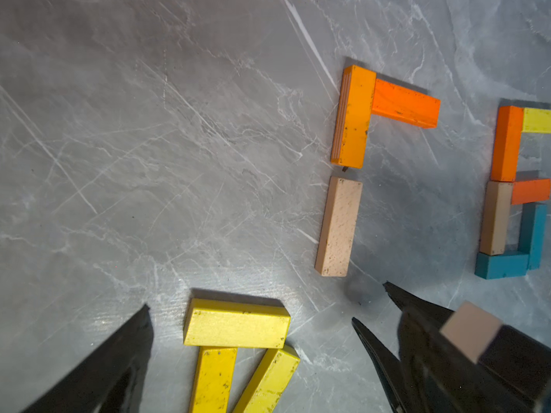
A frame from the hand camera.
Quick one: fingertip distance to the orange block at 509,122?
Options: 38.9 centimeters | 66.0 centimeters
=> 38.9 centimeters
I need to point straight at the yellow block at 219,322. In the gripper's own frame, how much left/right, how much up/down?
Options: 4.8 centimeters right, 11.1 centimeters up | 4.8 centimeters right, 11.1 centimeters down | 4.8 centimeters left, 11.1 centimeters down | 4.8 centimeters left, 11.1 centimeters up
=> 4.8 centimeters left, 11.1 centimeters down
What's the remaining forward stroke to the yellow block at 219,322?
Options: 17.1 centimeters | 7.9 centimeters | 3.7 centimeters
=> 7.9 centimeters
